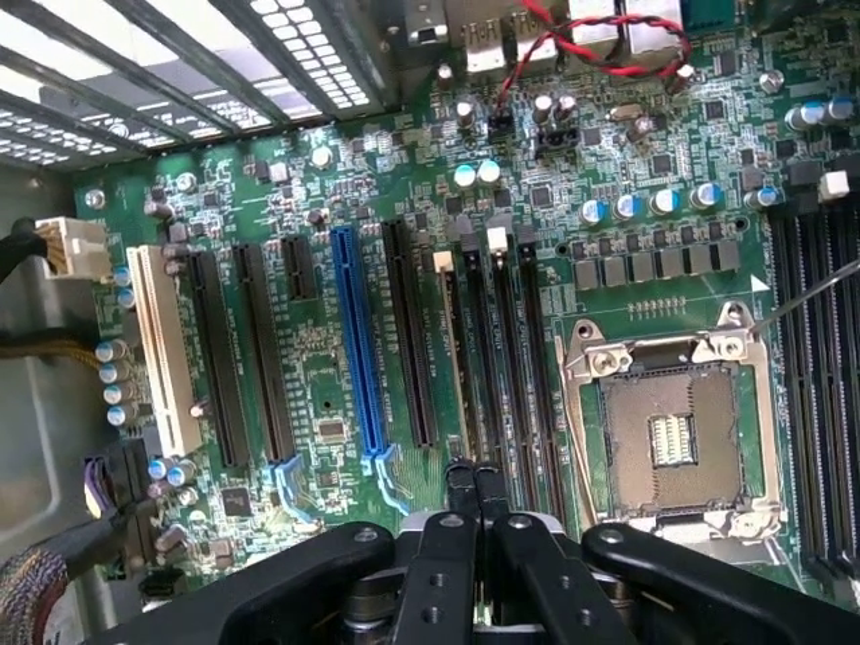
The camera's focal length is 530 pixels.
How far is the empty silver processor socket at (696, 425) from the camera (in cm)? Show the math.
Real size ~ 7.6 cm
Edge pixels: (571, 437), (772, 418)
Size in the image = sqrt((772 - 571)**2 + (437 - 418)**2) = 202 px
Depth = focal length * real size / size in the image = 530 * 7.6 / 202 = 19.9 cm
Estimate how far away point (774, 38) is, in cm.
19.1
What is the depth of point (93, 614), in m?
0.22
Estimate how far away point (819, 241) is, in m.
0.19
